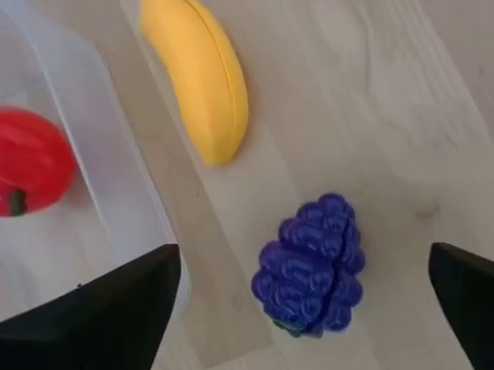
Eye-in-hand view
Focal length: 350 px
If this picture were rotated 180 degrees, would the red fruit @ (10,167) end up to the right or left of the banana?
right
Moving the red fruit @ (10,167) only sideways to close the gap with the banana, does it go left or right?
right
